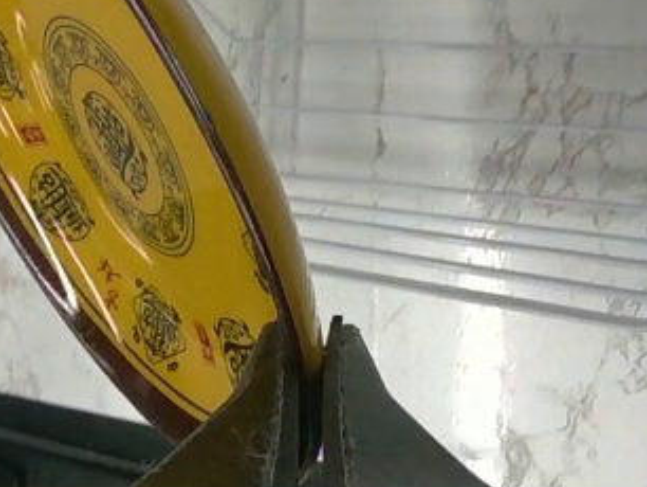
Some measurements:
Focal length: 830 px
Input: Guess how far the surface at (x=324, y=352) is from the lens. In millimeters, please. Return JSON.
Output: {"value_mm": 127}
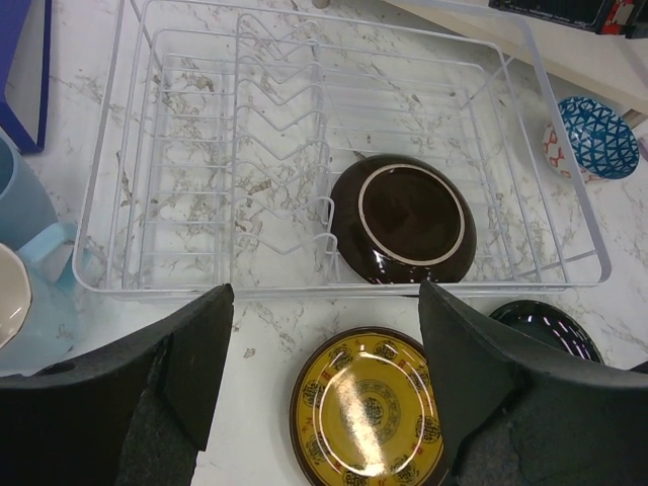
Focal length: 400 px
Input: Guess how far the surface at (x=615, y=298) is from the lens. In millimeters, please. Return JSON.
Output: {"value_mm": 457}
